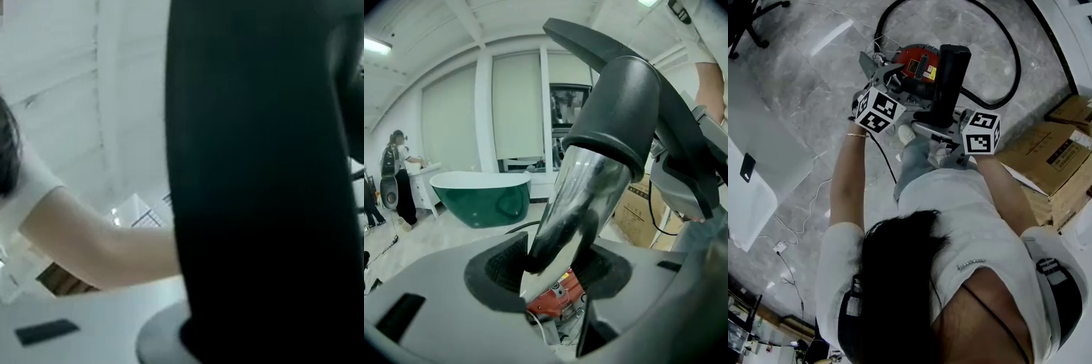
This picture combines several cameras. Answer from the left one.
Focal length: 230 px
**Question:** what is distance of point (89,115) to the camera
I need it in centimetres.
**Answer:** 288.2 centimetres.

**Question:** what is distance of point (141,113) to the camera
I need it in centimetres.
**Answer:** 344.2 centimetres.

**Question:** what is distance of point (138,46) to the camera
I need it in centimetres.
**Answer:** 249.4 centimetres.

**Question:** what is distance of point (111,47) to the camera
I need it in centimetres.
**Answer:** 216.0 centimetres.

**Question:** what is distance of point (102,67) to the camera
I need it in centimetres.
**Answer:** 238.3 centimetres.

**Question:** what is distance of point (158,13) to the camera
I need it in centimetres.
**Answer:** 224.7 centimetres.

